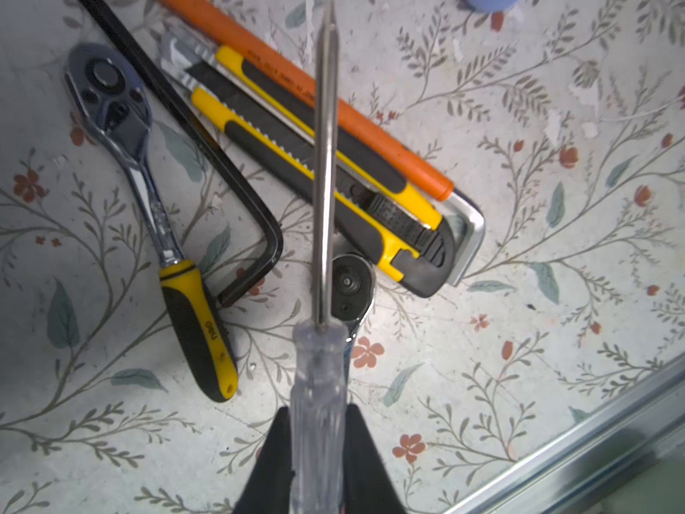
depth to the yellow-handled ratchet near [153, 209] ... 4.6 inches
depth reading for pixel [16, 165] ... 4.5 inches
greater camera distance (the floral worktop near [571, 312], the black hex key near [216, 147]) ... The floral worktop
distance to pixel [618, 148] minus distance to pixel [260, 390] ... 1.2 inches
the yellow-and-black utility knife near [287, 142] observed depth ... 5.0 inches
depth of pixel [382, 383] ... 6.6 inches
sensor-to-orange-sleeved L-shaped key near [305, 85] distance ... 5.1 inches
distance from camera to pixel [53, 54] ... 4.4 inches
